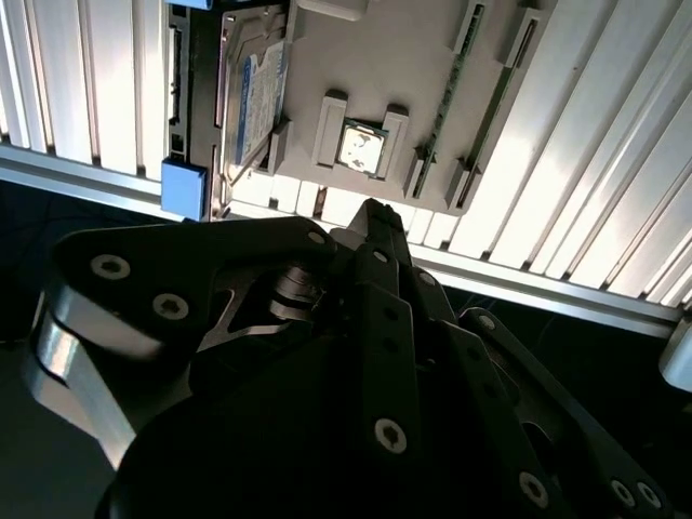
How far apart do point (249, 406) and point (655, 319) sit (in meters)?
0.478

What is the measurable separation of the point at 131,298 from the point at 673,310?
19.28 inches

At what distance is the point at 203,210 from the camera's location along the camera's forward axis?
8.36 inches

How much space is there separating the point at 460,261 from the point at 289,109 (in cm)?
20.4

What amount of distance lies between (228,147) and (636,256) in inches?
14.39

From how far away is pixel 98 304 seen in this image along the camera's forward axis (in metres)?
0.068

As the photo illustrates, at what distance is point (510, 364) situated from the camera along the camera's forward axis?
0.110 m

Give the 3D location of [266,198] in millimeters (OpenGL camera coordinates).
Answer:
(-69, 52, -380)

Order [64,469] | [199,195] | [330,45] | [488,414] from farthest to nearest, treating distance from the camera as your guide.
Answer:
[64,469]
[330,45]
[199,195]
[488,414]

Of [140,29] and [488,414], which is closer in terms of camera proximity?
[488,414]

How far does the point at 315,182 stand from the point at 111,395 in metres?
0.305

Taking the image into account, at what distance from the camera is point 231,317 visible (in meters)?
0.101

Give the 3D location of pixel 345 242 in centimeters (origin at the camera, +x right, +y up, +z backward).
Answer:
(0.0, 0.4, -13.2)

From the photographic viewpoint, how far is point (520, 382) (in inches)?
4.15

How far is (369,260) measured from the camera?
0.386 feet

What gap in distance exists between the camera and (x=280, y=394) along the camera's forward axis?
7.3 cm

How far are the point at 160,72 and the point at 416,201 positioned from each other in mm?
227

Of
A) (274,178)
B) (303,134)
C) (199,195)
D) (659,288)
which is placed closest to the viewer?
(199,195)

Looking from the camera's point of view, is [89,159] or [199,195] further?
[89,159]

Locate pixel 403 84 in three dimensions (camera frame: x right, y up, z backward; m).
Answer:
(0.043, 0.126, -0.312)

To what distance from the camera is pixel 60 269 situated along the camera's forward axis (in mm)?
70

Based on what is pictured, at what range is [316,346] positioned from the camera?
0.285ft

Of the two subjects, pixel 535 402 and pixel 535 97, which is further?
pixel 535 97
